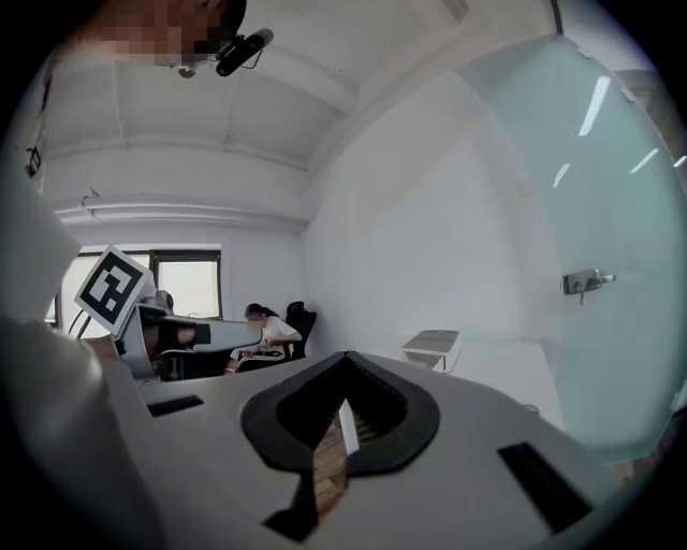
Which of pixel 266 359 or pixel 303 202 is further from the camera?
pixel 303 202

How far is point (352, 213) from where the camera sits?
134.9 cm

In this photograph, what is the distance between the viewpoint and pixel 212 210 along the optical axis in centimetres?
123.2

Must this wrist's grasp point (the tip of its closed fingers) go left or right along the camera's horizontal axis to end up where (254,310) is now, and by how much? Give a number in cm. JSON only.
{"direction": "left", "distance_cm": 79.0}

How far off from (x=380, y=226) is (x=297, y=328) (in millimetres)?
1319

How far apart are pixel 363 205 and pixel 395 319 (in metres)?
0.90

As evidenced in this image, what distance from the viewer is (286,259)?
200.9 cm

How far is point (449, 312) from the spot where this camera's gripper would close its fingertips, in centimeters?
89.4

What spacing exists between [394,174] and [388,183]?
0.08 m

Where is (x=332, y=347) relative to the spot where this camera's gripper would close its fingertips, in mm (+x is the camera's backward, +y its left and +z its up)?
(-1565, 151, -757)

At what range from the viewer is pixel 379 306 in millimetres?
1165

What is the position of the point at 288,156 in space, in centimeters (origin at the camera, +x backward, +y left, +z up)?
(-210.9, 90.6, 181.5)

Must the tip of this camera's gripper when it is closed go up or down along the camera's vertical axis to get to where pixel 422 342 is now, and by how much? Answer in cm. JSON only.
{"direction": "down", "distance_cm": 24.3}

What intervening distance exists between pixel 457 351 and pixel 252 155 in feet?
9.60

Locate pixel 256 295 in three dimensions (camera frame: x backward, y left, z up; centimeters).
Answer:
(-172.6, 105.2, -26.2)

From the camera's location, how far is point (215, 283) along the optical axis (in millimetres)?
1701

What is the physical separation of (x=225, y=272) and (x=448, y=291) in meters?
2.07

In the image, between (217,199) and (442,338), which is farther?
(217,199)

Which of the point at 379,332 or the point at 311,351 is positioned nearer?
the point at 379,332

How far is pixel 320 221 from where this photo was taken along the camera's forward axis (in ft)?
5.76

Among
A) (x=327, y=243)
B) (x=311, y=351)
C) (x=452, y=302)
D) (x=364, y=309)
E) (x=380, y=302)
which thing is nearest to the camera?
(x=452, y=302)

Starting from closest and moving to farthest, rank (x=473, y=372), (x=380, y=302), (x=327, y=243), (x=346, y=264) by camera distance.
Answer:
1. (x=473, y=372)
2. (x=380, y=302)
3. (x=346, y=264)
4. (x=327, y=243)

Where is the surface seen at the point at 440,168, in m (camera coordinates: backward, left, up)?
(-0.757, -0.539, 0.605)

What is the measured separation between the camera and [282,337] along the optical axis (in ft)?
4.29

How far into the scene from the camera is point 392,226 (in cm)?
104.9

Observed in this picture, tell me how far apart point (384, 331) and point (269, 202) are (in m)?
2.00

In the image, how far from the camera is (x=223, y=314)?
1503mm
